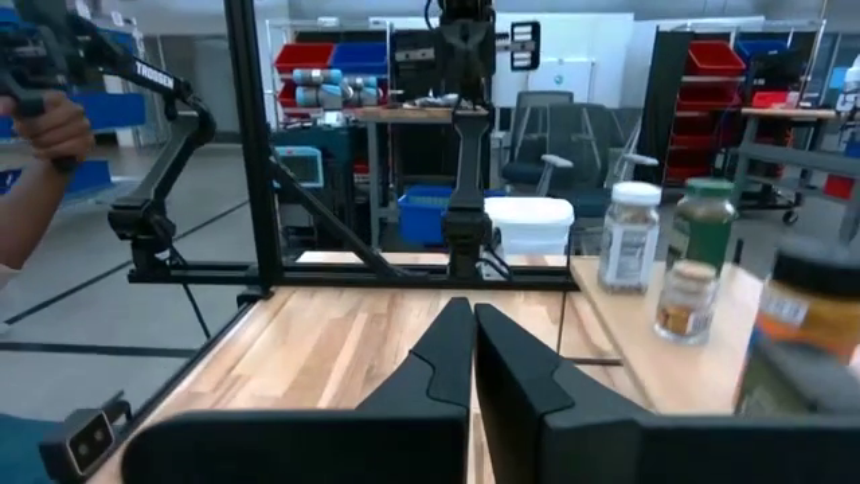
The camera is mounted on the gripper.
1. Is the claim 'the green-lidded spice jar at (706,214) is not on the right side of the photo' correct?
no
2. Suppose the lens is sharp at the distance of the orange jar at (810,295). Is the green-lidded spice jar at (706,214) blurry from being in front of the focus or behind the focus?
behind the focus
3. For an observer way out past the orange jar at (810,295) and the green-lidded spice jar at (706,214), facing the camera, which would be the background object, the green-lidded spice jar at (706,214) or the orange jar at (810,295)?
the orange jar
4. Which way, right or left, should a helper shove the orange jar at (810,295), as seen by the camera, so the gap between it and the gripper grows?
right
